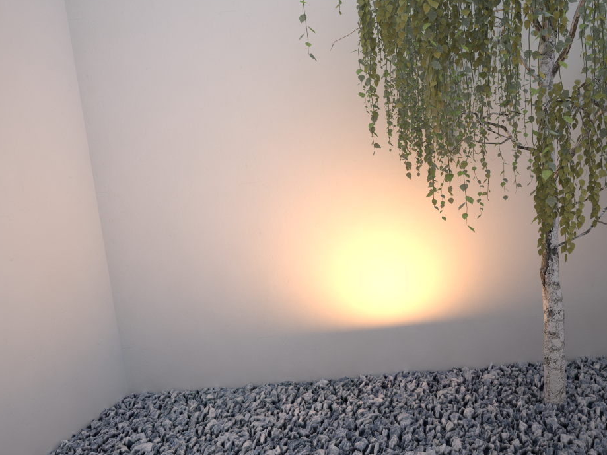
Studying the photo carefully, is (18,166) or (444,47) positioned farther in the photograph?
(18,166)

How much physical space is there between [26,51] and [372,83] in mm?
1568

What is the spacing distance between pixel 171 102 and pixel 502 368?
91.4 inches

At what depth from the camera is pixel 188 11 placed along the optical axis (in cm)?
323

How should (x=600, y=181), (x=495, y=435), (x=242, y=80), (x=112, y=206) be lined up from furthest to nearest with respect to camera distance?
(x=112, y=206)
(x=242, y=80)
(x=600, y=181)
(x=495, y=435)

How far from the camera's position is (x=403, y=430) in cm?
246

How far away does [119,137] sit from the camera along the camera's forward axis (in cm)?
339

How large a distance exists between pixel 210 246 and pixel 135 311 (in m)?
0.56

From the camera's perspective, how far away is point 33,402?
286 cm

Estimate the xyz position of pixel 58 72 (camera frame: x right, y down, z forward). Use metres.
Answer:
(-1.17, -0.75, 3.27)

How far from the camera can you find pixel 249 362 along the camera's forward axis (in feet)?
11.1

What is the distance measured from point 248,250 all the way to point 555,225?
5.58 feet

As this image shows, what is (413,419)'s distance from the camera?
8.38 ft

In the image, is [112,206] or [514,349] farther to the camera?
[112,206]

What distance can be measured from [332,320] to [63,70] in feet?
6.11

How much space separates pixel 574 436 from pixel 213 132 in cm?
242

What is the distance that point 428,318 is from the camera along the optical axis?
311 cm

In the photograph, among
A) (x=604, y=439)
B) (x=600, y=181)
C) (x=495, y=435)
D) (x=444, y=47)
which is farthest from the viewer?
(x=600, y=181)

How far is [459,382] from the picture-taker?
289 centimetres

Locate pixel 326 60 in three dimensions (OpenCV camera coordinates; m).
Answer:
(0.11, -0.88, 3.09)

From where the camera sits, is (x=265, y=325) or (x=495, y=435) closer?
(x=495, y=435)

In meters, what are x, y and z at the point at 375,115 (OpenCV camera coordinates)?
(0.33, -0.53, 2.68)

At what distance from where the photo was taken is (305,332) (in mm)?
3279
